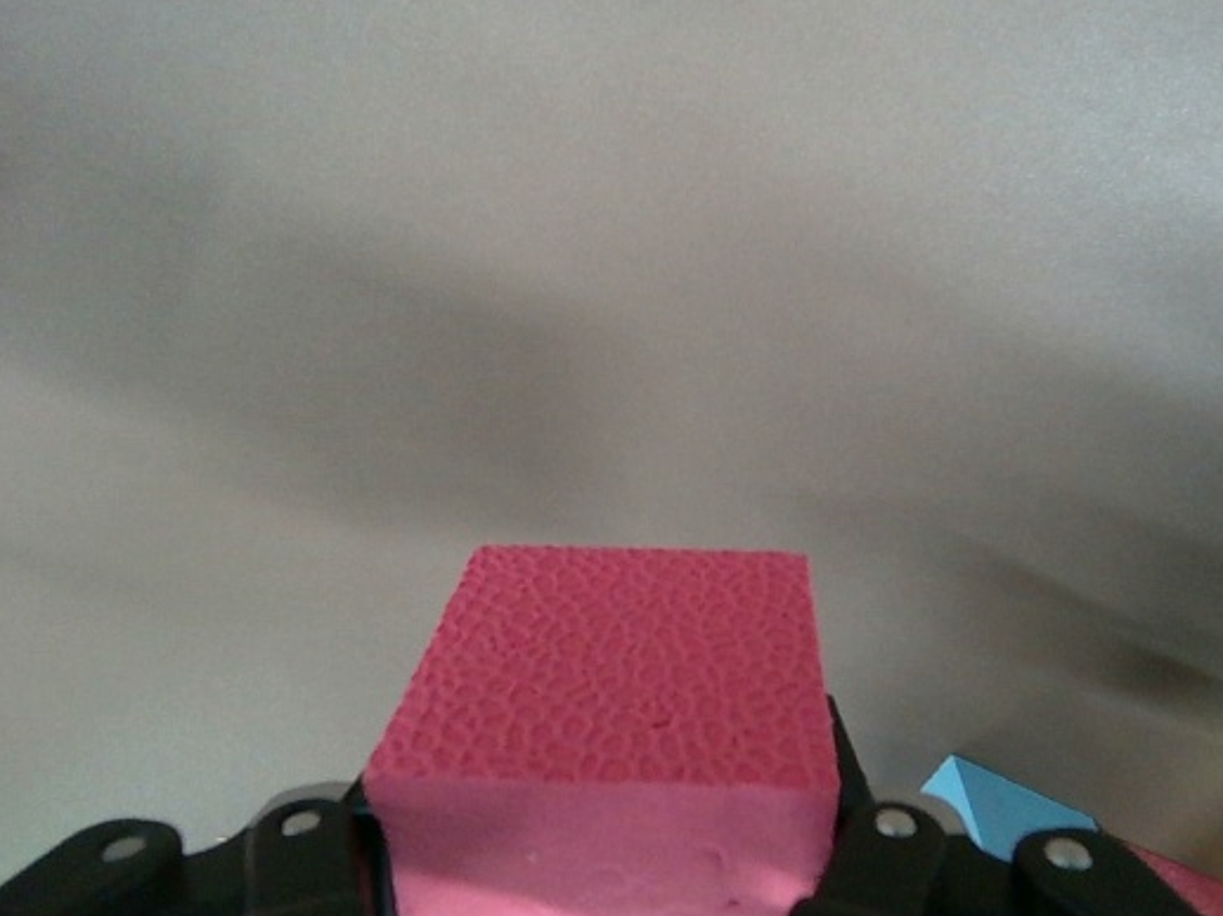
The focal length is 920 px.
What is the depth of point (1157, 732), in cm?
30.4
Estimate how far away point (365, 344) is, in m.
0.260
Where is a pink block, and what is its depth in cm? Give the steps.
Location: (606, 779)
Endpoints: (370, 763), (833, 763)
Apparent size = 833 - 370 = 463 px
Real size: about 5.9 cm
Depth = focal length * real size / apparent size = 920 * 5.9 / 463 = 11.7 cm
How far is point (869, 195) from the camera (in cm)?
23.9
